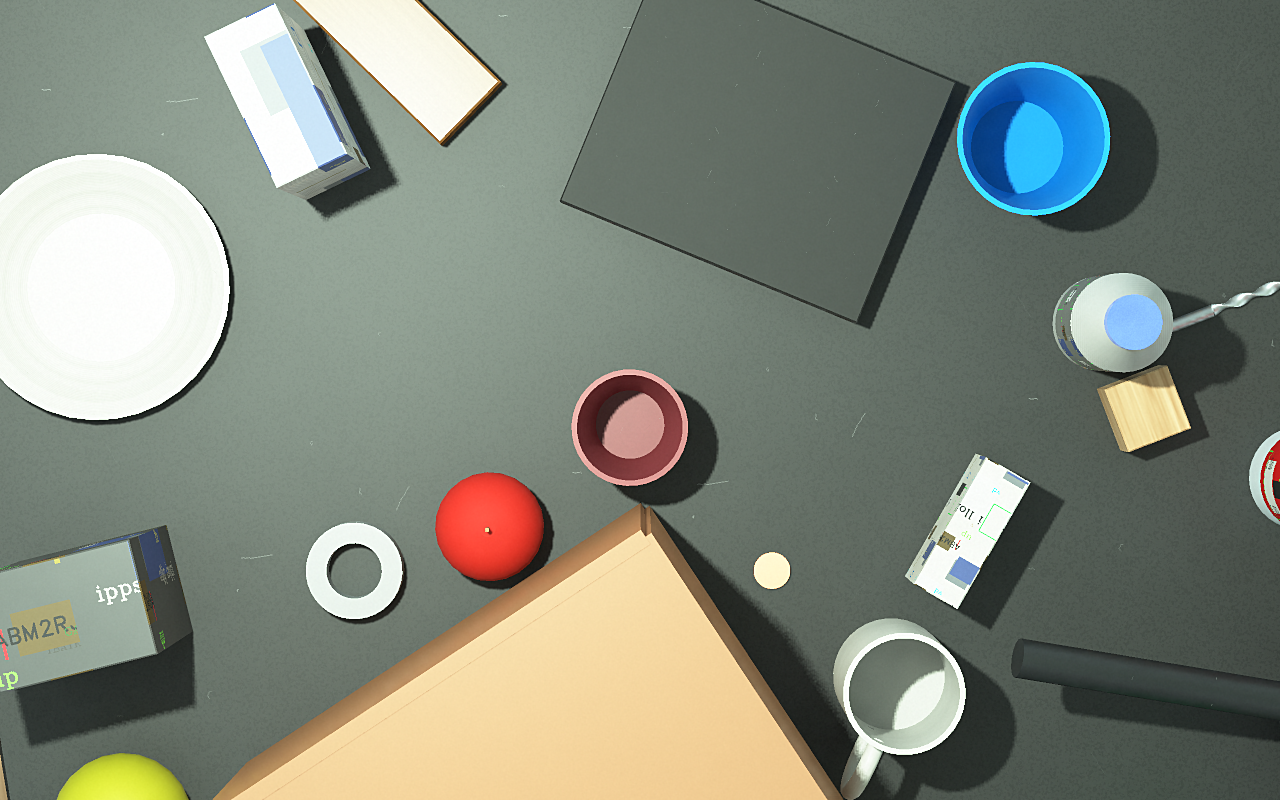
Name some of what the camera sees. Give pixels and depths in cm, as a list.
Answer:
- block [1144, 408]: 217.5 cm
- cup [1033, 138]: 220.6 cm

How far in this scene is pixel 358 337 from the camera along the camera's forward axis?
7.258ft

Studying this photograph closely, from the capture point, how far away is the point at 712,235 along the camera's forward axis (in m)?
2.178

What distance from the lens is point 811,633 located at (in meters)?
2.215

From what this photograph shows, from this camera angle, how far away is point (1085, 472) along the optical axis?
2.214 meters

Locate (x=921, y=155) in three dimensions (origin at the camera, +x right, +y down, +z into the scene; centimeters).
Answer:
(16.1, -14.0, 217.7)

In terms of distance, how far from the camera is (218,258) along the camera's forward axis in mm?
2189

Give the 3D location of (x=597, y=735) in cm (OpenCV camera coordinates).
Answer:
(-2.1, 16.8, 190.4)

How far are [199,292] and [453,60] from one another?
0.653 ft

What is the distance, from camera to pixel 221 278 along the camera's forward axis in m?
2.189

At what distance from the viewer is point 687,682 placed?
6.245 ft

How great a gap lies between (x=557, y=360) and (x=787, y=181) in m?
0.171

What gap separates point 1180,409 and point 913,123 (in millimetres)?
223

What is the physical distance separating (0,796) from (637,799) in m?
1.090

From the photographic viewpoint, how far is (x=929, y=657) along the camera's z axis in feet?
7.255
